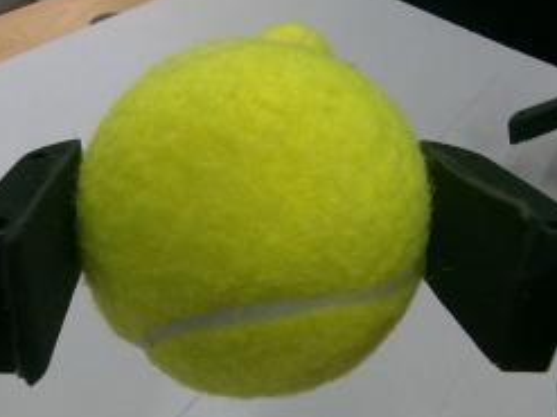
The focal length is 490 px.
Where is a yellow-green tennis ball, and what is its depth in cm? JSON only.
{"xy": [253, 199], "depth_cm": 7.7}
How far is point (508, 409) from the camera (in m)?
0.246
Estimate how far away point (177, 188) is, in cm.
8.0
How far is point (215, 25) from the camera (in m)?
0.468
